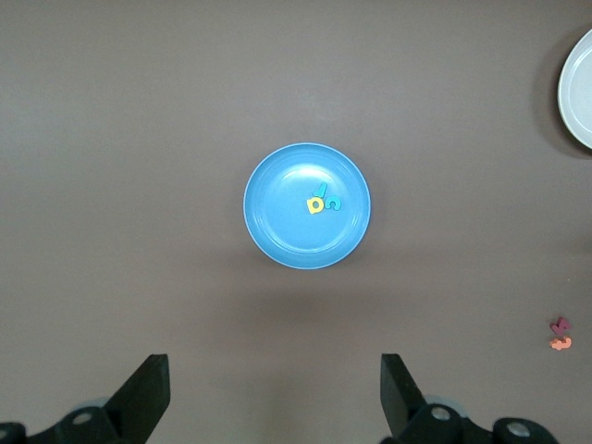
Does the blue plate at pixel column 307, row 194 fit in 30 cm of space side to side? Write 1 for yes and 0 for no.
1

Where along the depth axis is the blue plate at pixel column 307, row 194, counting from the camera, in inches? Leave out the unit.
22.4

